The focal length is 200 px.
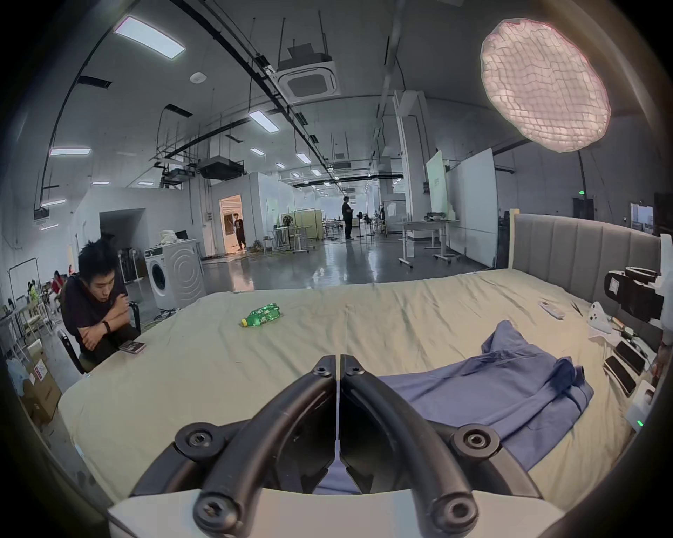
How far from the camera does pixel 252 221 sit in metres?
6.621

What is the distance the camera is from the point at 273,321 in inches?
28.62

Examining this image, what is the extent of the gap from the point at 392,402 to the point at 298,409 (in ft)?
0.114

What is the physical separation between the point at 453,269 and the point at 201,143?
27.250 feet

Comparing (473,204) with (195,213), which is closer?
(473,204)

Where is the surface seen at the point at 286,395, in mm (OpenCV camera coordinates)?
(-20, 49, 67)

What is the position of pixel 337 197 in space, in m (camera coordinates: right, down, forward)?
(0.012, -2.652, 7.025)

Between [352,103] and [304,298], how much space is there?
6823 mm

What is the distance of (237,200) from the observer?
658.2 cm

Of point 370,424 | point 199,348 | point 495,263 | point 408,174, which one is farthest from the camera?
point 408,174

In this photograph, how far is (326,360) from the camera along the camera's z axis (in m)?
0.097

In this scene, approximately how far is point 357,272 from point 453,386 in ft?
9.580

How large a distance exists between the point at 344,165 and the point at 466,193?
5380mm

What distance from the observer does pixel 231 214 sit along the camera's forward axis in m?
6.714

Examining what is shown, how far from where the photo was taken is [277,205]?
7.158 metres

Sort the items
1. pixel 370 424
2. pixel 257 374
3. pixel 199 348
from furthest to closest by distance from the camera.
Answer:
pixel 199 348 > pixel 257 374 > pixel 370 424

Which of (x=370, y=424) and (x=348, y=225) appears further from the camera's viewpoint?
(x=348, y=225)

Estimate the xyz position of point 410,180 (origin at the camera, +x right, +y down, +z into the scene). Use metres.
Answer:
(2.192, -2.644, 5.273)

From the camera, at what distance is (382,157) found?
6602mm

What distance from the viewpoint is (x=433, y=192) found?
3.917 m

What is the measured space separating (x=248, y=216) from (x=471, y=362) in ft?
24.455

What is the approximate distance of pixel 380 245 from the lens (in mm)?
5428

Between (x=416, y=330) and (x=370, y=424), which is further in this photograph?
(x=416, y=330)
